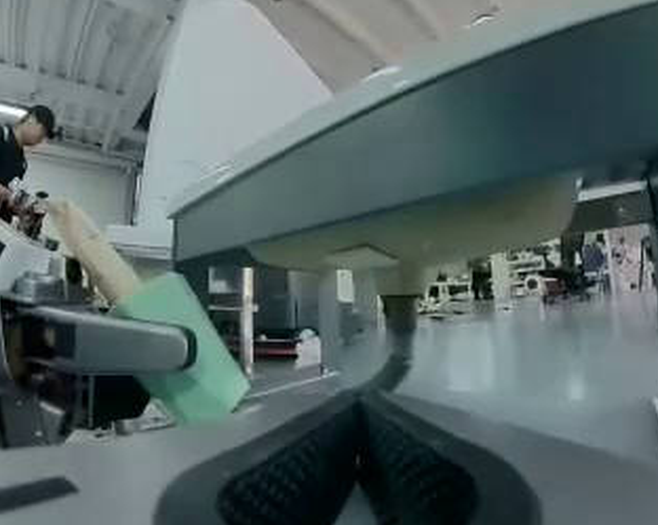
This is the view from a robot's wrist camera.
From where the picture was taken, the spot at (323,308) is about 750 millimeters away.
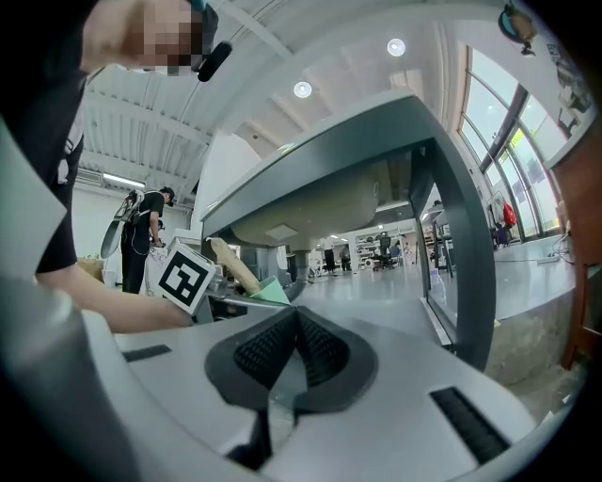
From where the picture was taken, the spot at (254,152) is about 3625 millimeters away.
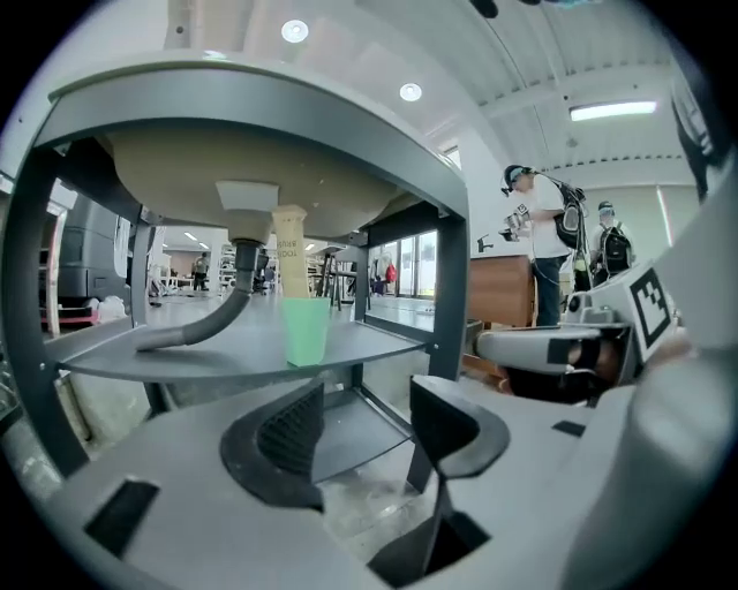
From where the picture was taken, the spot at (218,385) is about 165 millimeters away.
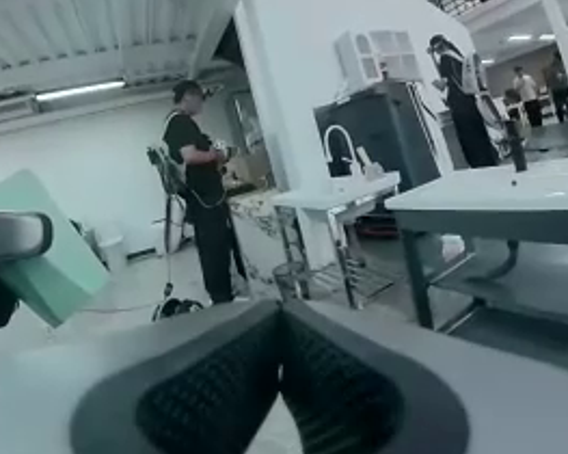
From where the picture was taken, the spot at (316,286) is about 2339 millimeters away.
